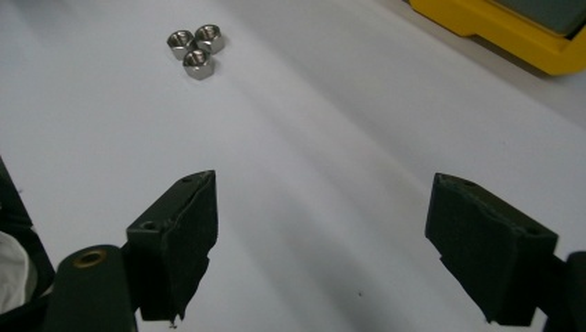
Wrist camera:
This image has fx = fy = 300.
What is the Euclidean distance between the point at column 449, row 112 and the nuts at column 195, row 49?
a) 7.7 inches
b) 3.0 inches
c) 4.8 inches
d) 1.8 inches

a

Could you estimate how far the nuts at column 195, row 49 is from the camera?
a) 6.3 inches
b) 4.2 inches
c) 9.5 inches
d) 14.2 inches

c

Is distance camera to the point at column 163, row 259 smaller than 1.2 inches?
a) No
b) Yes

a

Find the real distance, not the image one, between the point at column 348, row 60 and the point at column 243, row 145.
a) 4.1 inches
b) 2.3 inches

a

Work out how far the point at column 347, row 170 is from the camera's viewpoint.
a) 2.5 inches
b) 7.4 inches
c) 4.3 inches
d) 1.4 inches

b

